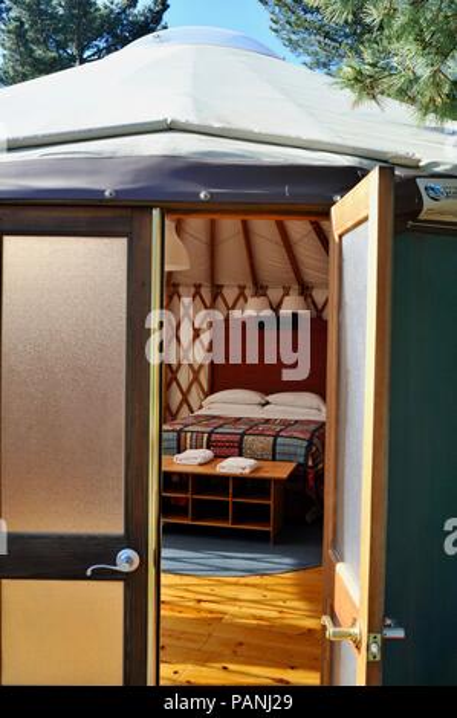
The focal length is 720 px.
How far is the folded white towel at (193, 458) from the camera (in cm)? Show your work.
Edges: (173, 458), (213, 456)
Real size ≈ 26.6 cm
Size in pixels = √((213 − 173)² + (458 − 456)²) = 40 px
Distance = focal length × real size ÷ size in pixels = 720 × 26.6 ÷ 40 = 478.8 cm
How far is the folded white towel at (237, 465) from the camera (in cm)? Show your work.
Edges: (216, 466), (257, 465)
Real size ≈ 25.4 cm
Size in pixels = √((257 − 216)² + (466 − 465)²) = 41 px
Distance = focal length × real size ÷ size in pixels = 720 × 25.4 ÷ 41 = 446.0 cm
